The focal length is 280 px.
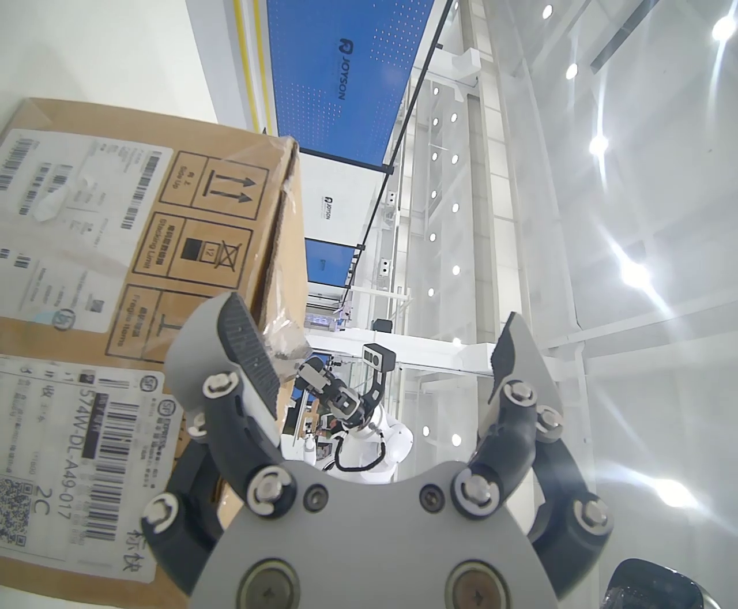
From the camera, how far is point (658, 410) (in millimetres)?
3879

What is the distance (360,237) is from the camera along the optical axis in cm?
331.0

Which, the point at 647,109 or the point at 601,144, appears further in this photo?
the point at 601,144

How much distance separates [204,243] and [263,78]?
2.43 meters

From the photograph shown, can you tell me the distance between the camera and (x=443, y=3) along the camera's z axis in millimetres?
1389

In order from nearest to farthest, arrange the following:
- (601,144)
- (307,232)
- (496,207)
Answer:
(307,232) < (601,144) < (496,207)

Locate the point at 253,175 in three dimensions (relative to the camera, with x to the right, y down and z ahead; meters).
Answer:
(-0.061, -0.063, 0.133)

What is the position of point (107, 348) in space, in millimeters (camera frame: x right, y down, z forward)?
(-100, 16, 96)

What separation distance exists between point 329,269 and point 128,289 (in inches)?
160.82

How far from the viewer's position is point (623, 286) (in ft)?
15.63

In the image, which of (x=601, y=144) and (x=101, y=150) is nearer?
(x=101, y=150)

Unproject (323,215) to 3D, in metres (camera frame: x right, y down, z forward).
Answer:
(-0.597, -0.977, 3.036)

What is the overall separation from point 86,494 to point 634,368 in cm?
619.5

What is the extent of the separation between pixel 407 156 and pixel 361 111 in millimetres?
7517

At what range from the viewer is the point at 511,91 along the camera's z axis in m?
7.39

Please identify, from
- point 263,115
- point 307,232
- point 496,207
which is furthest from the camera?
point 496,207

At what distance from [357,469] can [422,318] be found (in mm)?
7439

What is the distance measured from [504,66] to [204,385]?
10.55m

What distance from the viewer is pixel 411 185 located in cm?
866.7

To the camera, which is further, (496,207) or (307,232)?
(496,207)

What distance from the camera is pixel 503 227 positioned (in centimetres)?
687.4

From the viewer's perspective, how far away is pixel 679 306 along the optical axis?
3.83 m

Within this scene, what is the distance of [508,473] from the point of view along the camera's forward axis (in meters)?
0.06
